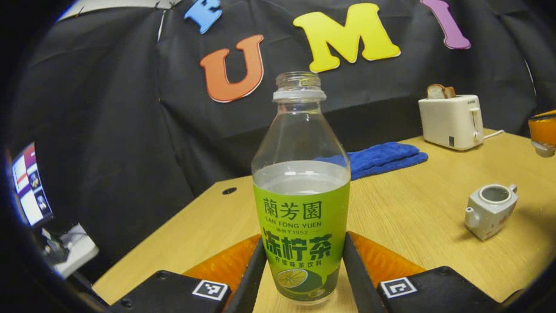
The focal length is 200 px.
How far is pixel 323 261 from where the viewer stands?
107 millimetres

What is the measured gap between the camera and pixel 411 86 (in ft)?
1.920

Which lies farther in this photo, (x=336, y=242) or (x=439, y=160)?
(x=439, y=160)

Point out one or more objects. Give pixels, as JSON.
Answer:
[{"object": "white teapot", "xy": [489, 209]}]

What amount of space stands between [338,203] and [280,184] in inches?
1.38

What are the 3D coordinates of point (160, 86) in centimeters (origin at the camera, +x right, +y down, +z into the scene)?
(-62.1, -40.5, 81.9)

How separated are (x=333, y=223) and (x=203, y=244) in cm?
35.7

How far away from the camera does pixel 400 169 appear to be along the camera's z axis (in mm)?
436

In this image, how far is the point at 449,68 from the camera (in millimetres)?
473

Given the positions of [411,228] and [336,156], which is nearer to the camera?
[336,156]

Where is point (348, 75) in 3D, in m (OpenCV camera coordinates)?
(0.251, -0.343, 0.629)

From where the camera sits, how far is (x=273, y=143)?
11.1 cm

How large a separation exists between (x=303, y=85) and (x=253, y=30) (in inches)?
32.97

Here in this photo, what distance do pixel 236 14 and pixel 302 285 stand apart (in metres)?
1.093

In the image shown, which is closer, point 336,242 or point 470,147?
point 336,242

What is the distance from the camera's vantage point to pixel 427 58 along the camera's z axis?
1.687 ft

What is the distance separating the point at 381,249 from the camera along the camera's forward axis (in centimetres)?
9.8

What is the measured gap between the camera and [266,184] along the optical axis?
0.106 metres
